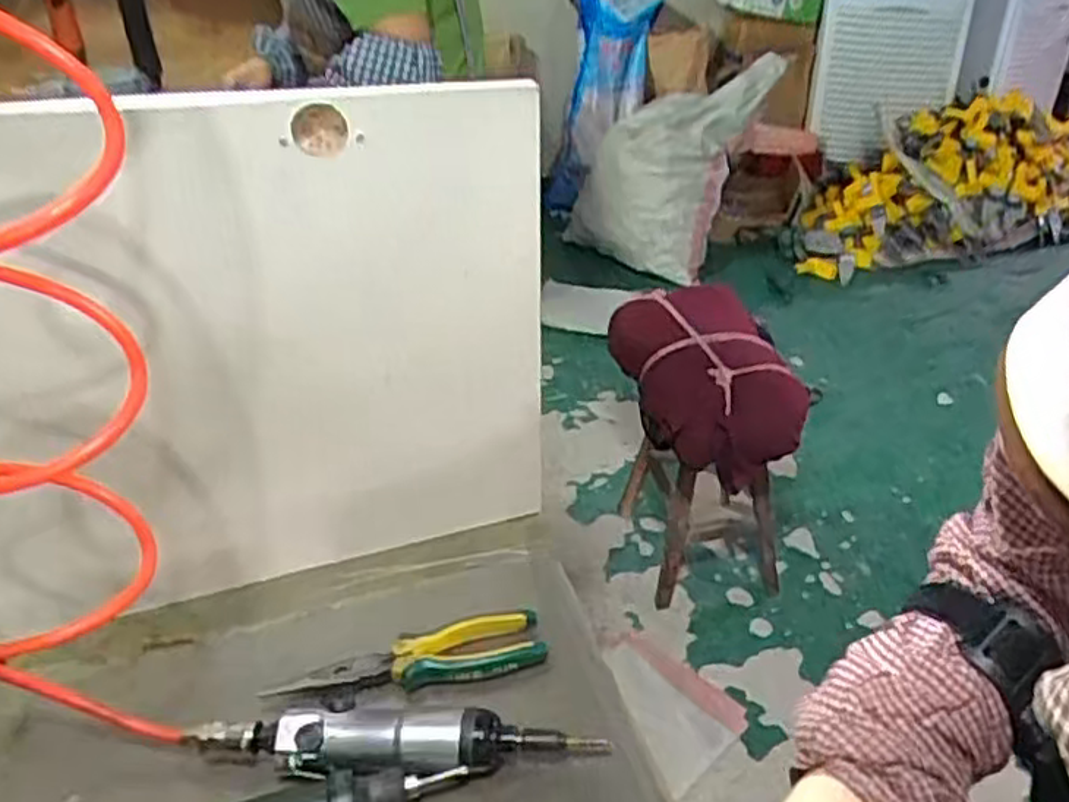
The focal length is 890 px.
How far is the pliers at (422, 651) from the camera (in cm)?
66.0
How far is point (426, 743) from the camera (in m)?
0.569
